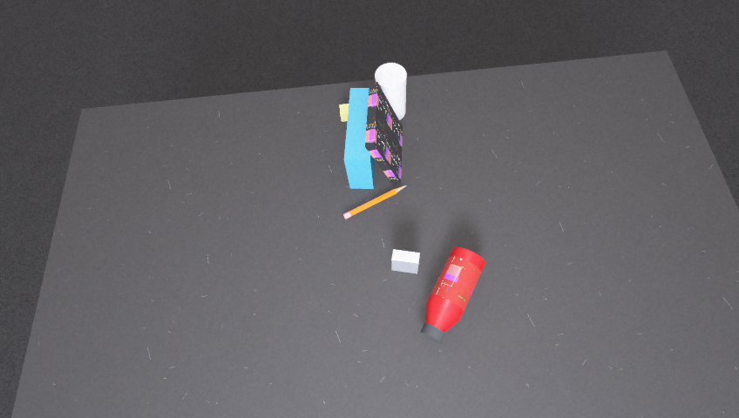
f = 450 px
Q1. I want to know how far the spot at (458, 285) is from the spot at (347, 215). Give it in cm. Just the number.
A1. 19.9

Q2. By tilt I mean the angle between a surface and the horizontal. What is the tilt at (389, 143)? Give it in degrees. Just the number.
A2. 72

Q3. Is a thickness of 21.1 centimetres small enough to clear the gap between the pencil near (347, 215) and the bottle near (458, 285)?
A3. No

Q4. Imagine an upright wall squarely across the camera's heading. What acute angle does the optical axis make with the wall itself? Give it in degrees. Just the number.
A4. 24

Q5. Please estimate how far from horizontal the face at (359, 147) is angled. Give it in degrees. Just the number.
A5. 0

